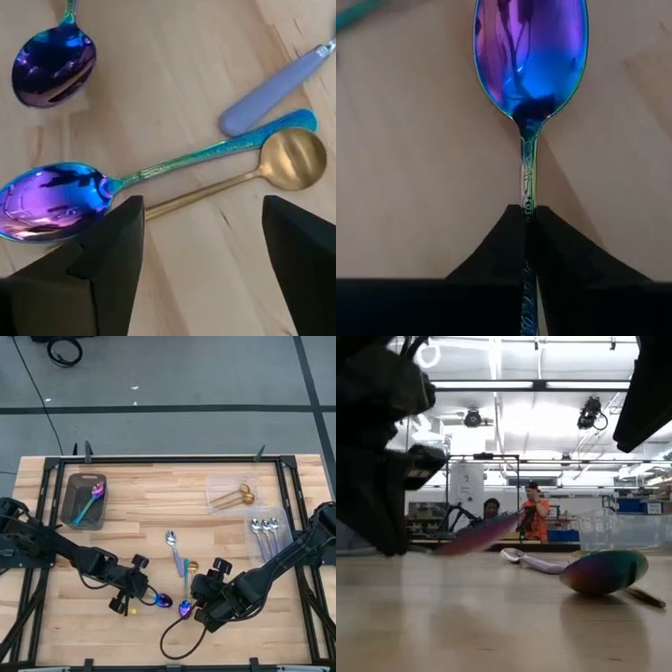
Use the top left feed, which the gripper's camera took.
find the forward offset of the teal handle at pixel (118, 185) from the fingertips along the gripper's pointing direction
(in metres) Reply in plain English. Counting only the direction the gripper points, the teal handle at pixel (118, 185) is ahead of the jaw tips by 0.089 m.
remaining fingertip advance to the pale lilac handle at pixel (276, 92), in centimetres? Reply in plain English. Only counting the approach direction, the pale lilac handle at pixel (276, 92) is forward of the fingertip plane by 12.9 cm.
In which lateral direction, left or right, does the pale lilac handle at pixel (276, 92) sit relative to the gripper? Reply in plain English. Horizontally, the pale lilac handle at pixel (276, 92) is offset from the gripper to the right.
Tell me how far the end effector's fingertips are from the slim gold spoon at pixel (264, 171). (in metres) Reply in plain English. Measured at the fingertips, my distance to the slim gold spoon at pixel (264, 171) is 0.116 m.
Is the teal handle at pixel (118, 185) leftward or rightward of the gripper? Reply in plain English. Relative to the end effector, the teal handle at pixel (118, 185) falls on the left.
